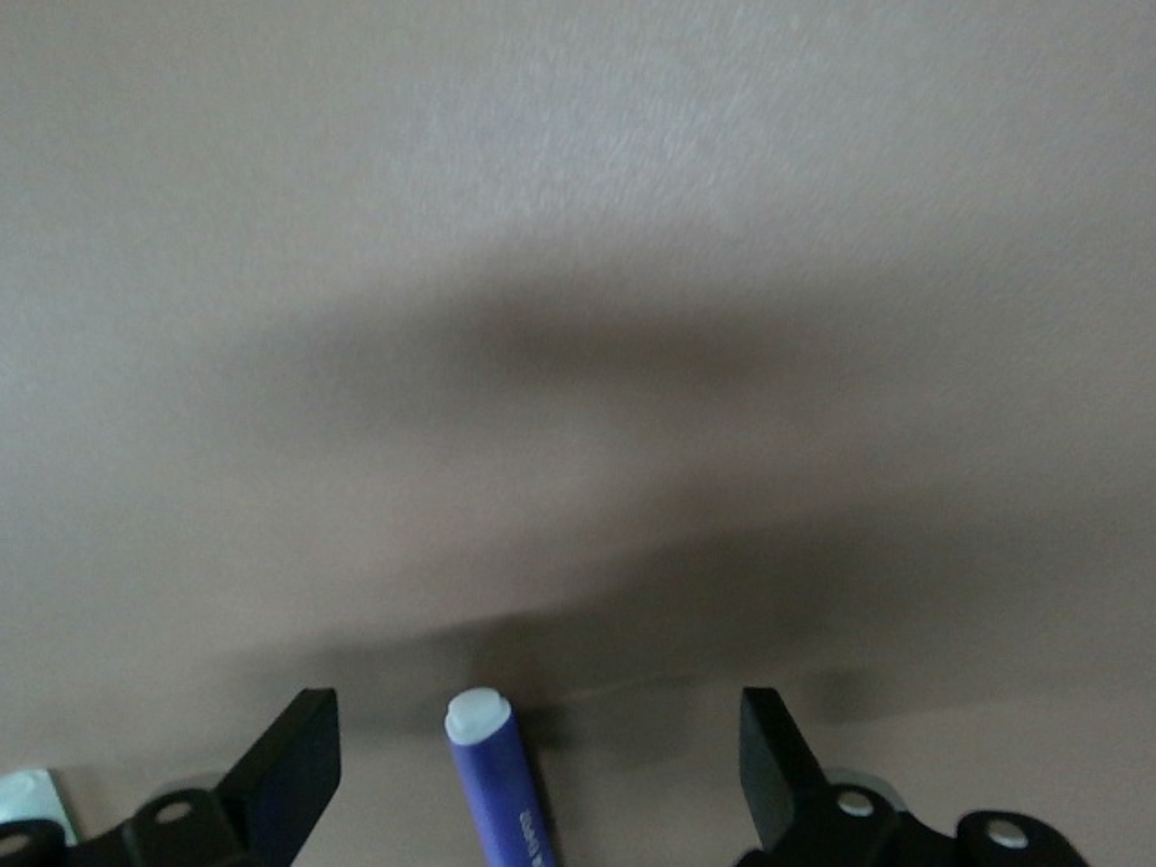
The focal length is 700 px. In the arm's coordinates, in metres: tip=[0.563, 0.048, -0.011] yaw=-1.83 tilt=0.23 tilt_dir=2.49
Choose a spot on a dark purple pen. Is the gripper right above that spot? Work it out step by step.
Dark purple pen: at (499, 779)
Where the gripper would land: (539, 706)
Error right in the picture ≈ -0.007 m
Error up in the picture ≈ -0.009 m
Picture right, in the arm's axes = (cos(yaw), sin(yaw)) = (cos(-1.83), sin(-1.83)) = (-0.256, -0.967)
Picture up, in the arm's axes = (-sin(yaw), cos(yaw)) = (0.967, -0.256)
Move = error right · picture right + error up · picture up = -0.007 · (-0.256, -0.967) + (-0.009) · (0.967, -0.256) = (-0.007, 0.009) m
Target = tip + move = (0.563, 0.048) + (-0.007, 0.009) = (0.556, 0.057) m
Distance to move = √((-0.007)² + 0.009²) = 0.011 m
Lined up (within 0.02 m)? 0.011 < 0.02, so yes
